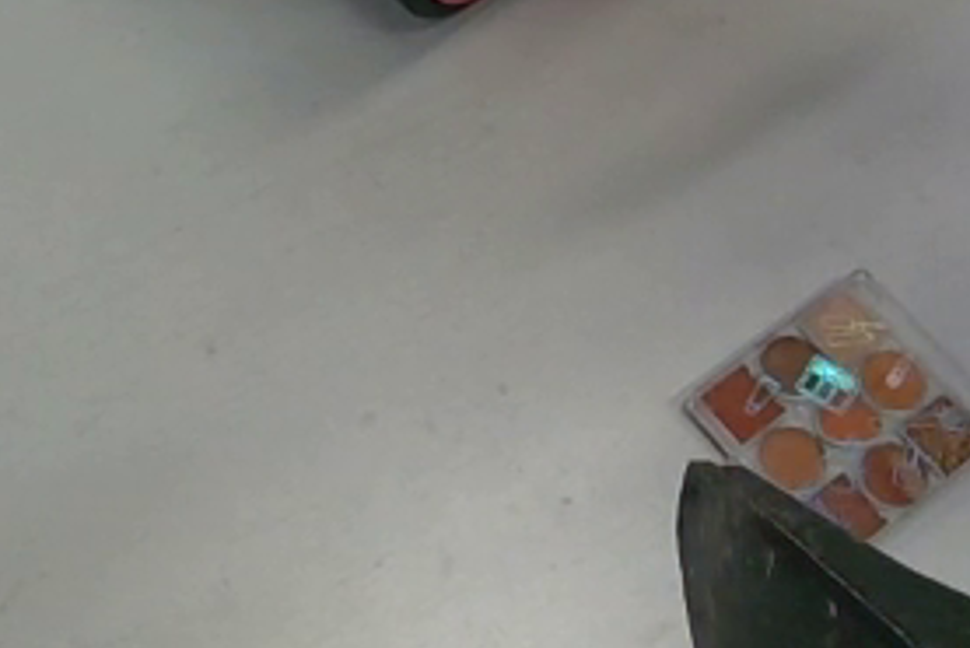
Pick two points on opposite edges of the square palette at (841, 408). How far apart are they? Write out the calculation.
Actual span: about 6.5 cm
Edge pixels: (767, 334), (930, 498)
Span in the image = sqrt((930 - 767)^2 + (498 - 334)^2) = 231 px
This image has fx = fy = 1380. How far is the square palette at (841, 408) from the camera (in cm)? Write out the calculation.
Distance = focal length * actual span / span in the image = 1380 * 6.5 / 231 = 38.8 cm
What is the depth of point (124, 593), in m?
0.389
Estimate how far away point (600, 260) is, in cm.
42.8
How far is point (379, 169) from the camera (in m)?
0.443
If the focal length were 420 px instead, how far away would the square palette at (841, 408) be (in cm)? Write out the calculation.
Distance = focal length * actual span / span in the image = 420 * 6.5 / 231 = 11.8 cm
